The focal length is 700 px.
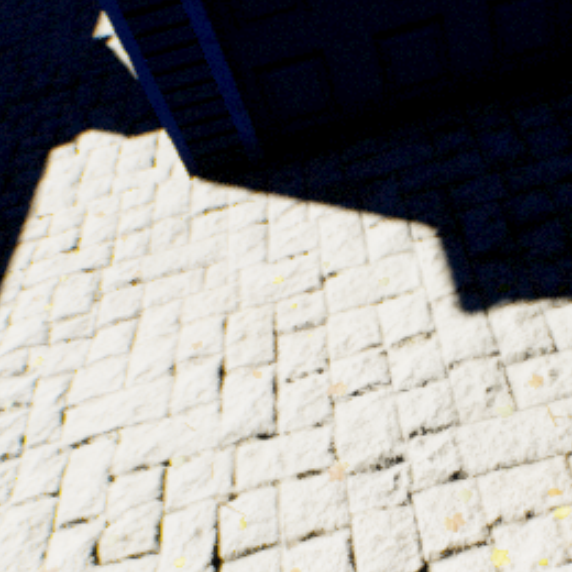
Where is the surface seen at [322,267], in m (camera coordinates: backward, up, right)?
(-5.77, 0.11, 0.33)

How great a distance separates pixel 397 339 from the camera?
4869 millimetres

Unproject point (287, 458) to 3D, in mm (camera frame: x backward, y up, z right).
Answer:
(-4406, -1108, 25)

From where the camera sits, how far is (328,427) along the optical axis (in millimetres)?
4478

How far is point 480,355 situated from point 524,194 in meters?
1.76

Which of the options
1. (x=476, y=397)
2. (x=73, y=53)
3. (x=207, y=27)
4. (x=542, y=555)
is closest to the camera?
(x=542, y=555)

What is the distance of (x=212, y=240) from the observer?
21.5ft

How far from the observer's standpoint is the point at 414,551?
360 cm

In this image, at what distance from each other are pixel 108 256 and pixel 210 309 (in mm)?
1514

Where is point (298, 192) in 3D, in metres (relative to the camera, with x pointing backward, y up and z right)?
(-6.72, 0.80, 0.17)

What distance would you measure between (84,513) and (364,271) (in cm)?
263

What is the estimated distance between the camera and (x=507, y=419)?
4041 millimetres

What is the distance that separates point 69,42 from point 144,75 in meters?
5.40

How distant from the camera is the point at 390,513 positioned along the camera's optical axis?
383 centimetres

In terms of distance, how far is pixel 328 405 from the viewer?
4.62m

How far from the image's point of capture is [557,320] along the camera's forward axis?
4500 mm

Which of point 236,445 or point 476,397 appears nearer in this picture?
point 476,397

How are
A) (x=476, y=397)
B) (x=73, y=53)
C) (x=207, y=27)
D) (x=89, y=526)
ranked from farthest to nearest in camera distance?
(x=73, y=53) → (x=207, y=27) → (x=89, y=526) → (x=476, y=397)

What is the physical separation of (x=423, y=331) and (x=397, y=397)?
0.60m

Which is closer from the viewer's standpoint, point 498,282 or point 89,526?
point 89,526

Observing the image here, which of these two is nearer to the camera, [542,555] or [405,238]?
[542,555]

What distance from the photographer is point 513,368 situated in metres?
4.32

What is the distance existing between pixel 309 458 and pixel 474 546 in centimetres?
124
